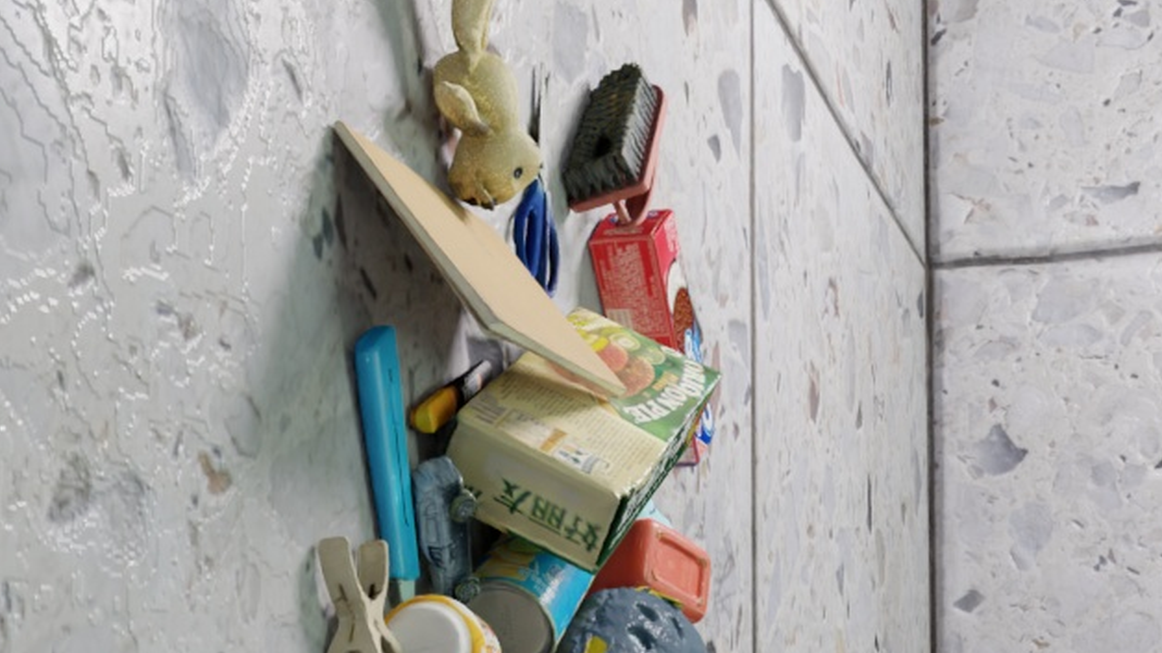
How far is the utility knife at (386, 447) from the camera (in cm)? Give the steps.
Edges: (372, 326), (399, 600)
Real span across the view ≈ 15.2 cm
Span in the image = √((399 − 372)² + (600 − 326)²) = 275 px
Focal length ≈ 1700 px
Depth = focal length × real span / span in the image = 1700 × 15.2 / 275 = 94.0 cm
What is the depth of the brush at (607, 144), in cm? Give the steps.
Edges: (635, 64), (598, 208)
Real span across the view ≈ 11.3 cm
Span in the image = √((635 − 598)² + (208 − 64)²) = 149 px
Depth = focal length × real span / span in the image = 1700 × 11.3 / 149 = 128.9 cm
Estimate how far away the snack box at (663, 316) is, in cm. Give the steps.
Edges: (629, 223), (684, 465)
Real span across the view ≈ 19.9 cm
Span in the image = √((684 − 629)² + (465 − 223)²) = 248 px
Depth = focal length × real span / span in the image = 1700 × 19.9 / 248 = 136.4 cm
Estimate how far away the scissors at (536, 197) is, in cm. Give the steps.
Edges: (533, 81), (552, 293)
Real span across the view ≈ 14.7 cm
Span in the image = √((552 − 533)² + (293 − 81)²) = 213 px
Depth = focal length × real span / span in the image = 1700 × 14.7 / 213 = 117.3 cm
